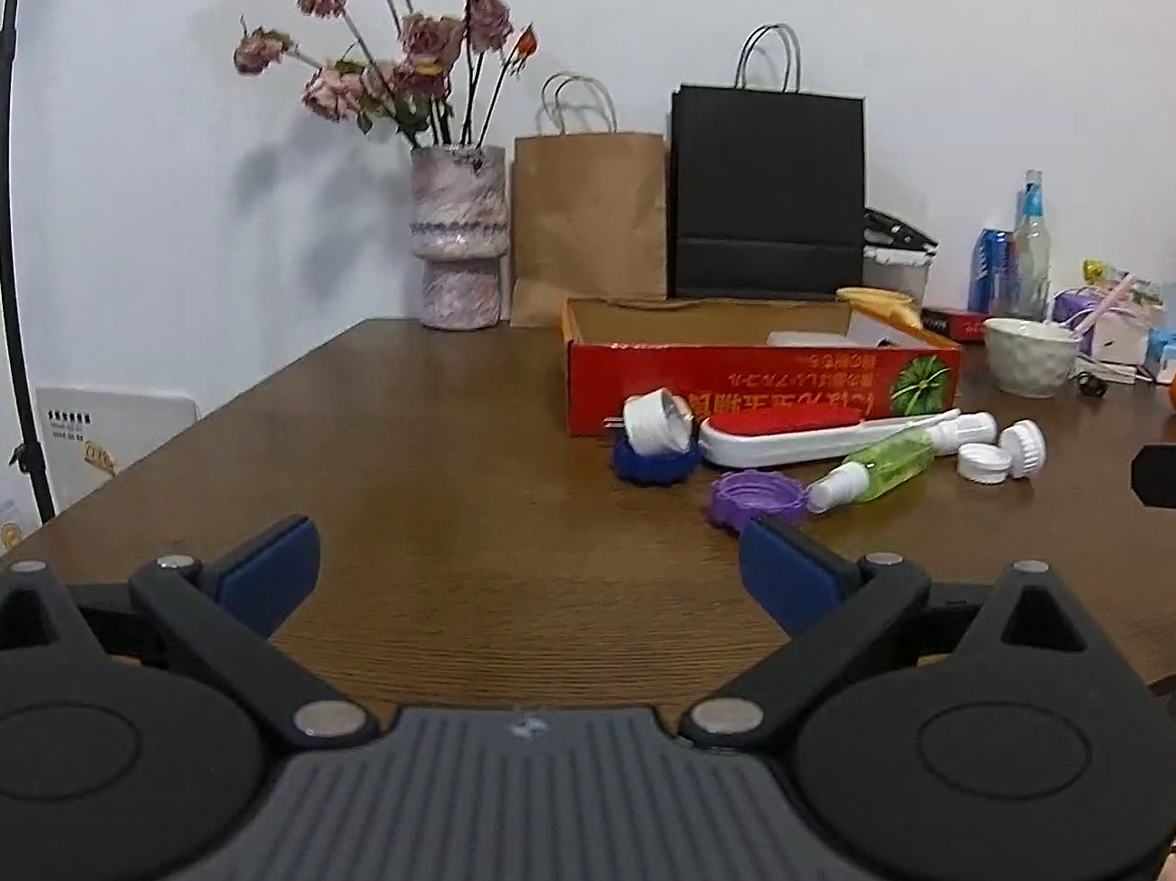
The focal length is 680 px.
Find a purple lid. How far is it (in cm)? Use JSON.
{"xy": [744, 495], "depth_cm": 34.9}
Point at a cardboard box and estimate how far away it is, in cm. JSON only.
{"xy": [708, 352], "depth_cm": 47.9}
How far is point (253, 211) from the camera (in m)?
0.992
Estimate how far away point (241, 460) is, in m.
0.445
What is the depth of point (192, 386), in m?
1.075
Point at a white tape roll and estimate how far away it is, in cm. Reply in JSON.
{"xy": [658, 418], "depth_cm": 40.0}
